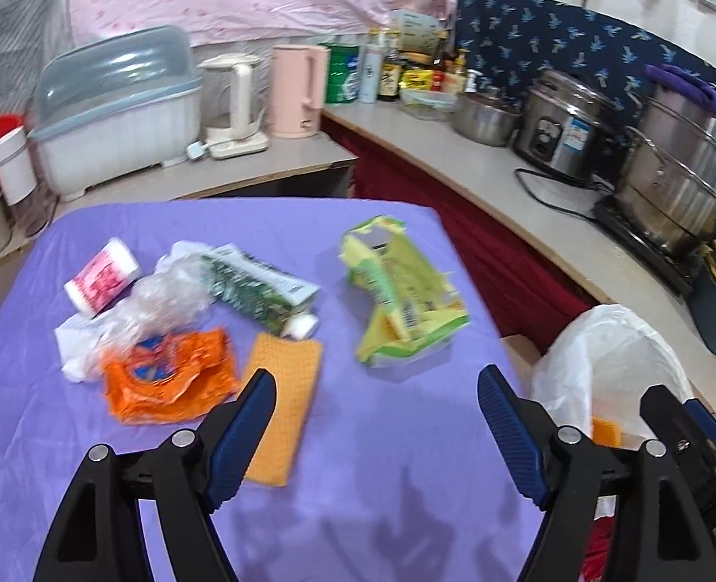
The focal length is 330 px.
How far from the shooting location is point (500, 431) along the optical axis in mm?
87

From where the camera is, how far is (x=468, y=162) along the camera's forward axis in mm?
633

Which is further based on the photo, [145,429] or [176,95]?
[176,95]

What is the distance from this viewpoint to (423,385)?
30.1 cm

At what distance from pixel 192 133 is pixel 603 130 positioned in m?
0.95

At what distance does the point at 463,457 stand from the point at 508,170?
24.50 inches

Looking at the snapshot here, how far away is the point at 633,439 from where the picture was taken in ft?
1.08

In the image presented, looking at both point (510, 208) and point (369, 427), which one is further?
point (510, 208)

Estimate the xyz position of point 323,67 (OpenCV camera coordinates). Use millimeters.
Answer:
(-86, -504, 618)

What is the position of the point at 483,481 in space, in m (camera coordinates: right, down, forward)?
(0.107, 0.167, 0.237)

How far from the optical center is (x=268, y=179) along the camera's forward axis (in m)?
0.61

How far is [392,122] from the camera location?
30.16 inches

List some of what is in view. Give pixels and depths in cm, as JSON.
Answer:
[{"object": "pink-white pack", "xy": [102, 276], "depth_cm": 27.0}, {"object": "orange wrapper", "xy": [171, 378], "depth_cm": 22.4}, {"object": "green carton", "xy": [256, 282], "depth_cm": 29.6}, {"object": "yellow-green wrapper", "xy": [400, 292], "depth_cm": 28.1}, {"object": "lidded dish rack", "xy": [118, 105], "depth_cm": 41.4}, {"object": "purple table", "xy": [374, 469], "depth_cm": 23.8}]

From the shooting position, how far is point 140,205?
0.43m

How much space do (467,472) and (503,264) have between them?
44.9 centimetres

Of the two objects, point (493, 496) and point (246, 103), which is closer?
point (493, 496)

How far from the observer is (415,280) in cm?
31.1

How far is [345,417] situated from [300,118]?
0.72m
